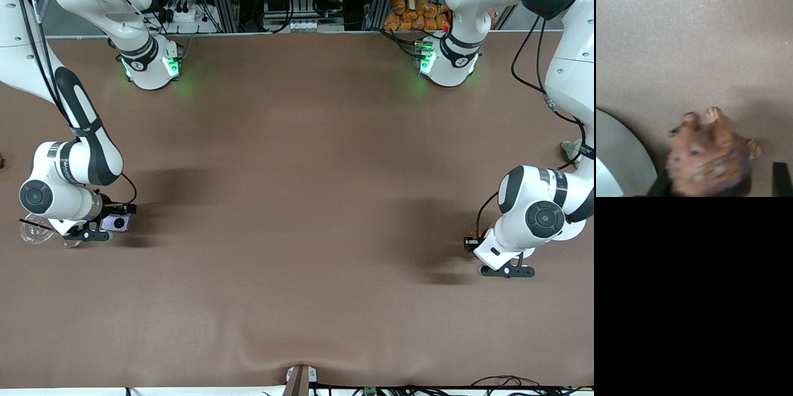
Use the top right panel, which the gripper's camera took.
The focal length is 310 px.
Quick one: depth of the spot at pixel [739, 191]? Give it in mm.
In camera coordinates, the spot at pixel [739, 191] has a depth of 127 millimetres.

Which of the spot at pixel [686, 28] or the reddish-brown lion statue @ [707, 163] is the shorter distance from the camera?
Comparing the spot at pixel [686, 28] with the reddish-brown lion statue @ [707, 163], the nearer to the camera is the reddish-brown lion statue @ [707, 163].

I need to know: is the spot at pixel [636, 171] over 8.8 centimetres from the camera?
Yep

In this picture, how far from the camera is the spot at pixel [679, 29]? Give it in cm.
From the lens, the spot at pixel [679, 29] is about 17.7 centimetres away.

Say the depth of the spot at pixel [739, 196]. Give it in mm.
The distance from the camera to the spot at pixel [739, 196] is 129 millimetres.

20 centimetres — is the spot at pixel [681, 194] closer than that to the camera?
Yep

